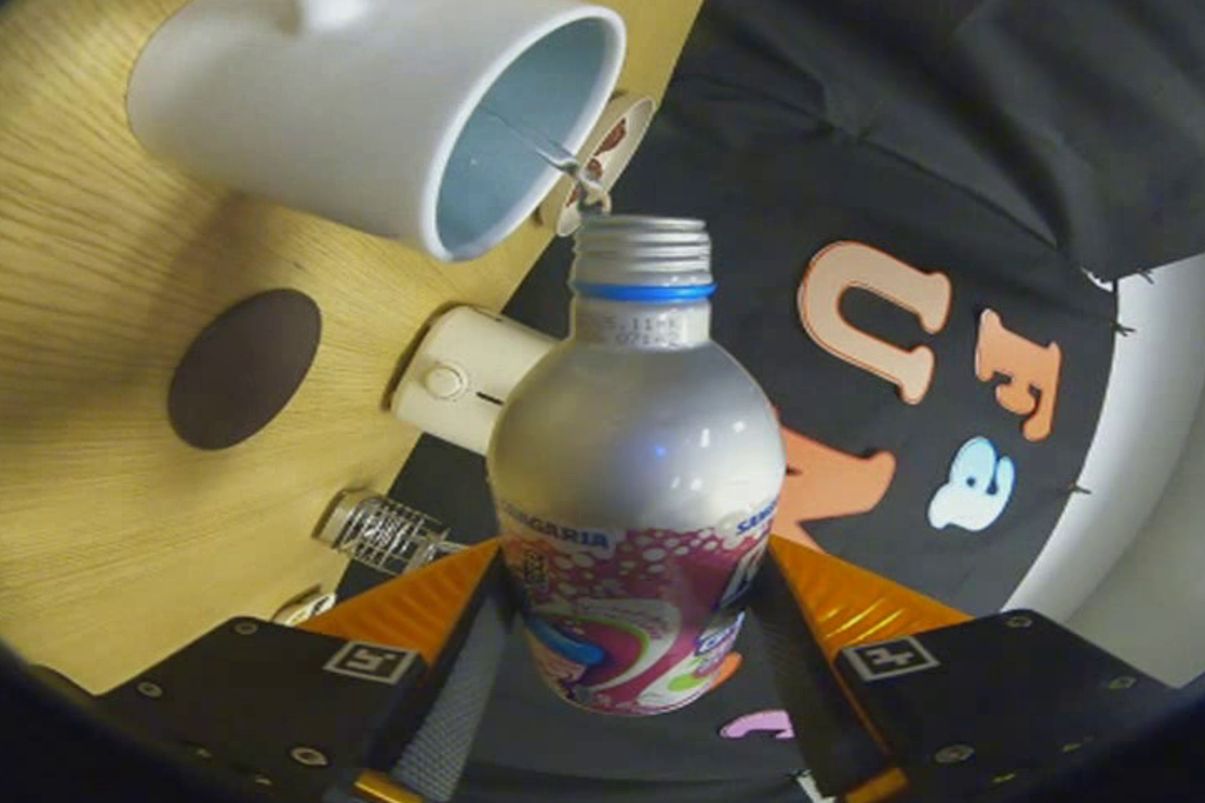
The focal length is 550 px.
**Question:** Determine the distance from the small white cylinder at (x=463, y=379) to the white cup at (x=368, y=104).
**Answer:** 0.334 m

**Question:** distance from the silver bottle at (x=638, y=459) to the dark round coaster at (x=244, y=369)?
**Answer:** 0.205 m

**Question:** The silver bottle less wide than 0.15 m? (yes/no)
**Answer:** yes

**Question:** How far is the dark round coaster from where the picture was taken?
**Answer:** 0.205 m

